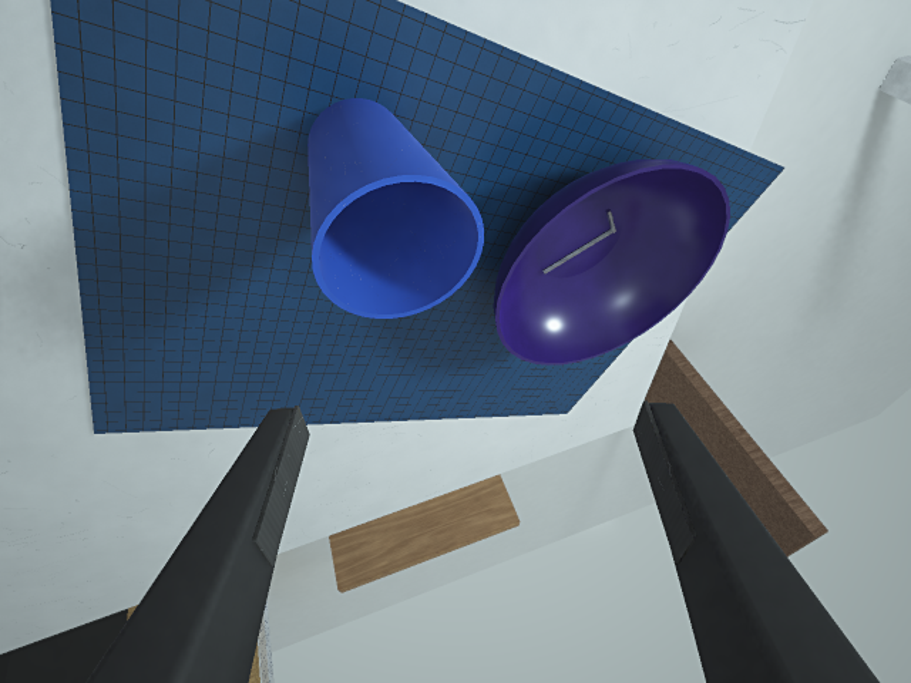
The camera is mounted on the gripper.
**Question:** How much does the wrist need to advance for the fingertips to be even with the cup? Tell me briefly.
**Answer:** 6.6 in.

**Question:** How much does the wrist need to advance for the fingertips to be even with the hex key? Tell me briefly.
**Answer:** 10.3 in.

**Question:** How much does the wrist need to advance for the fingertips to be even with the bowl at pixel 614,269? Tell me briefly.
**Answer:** 10.9 in.

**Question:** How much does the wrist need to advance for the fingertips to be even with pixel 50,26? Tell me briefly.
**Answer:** 6.1 in.

